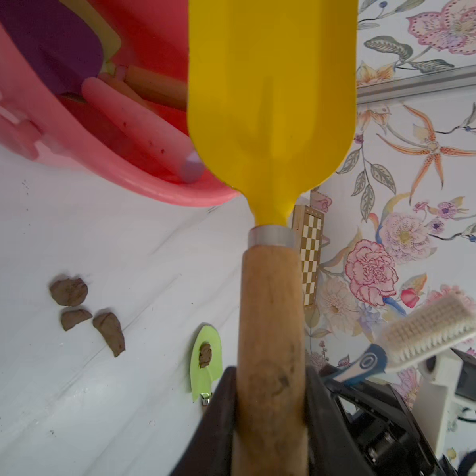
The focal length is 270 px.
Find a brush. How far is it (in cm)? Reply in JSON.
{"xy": [441, 324], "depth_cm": 23.3}
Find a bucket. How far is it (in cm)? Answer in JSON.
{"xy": [148, 25], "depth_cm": 25.7}
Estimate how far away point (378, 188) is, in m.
0.685
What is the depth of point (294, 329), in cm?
7.8
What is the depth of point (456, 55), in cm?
52.8
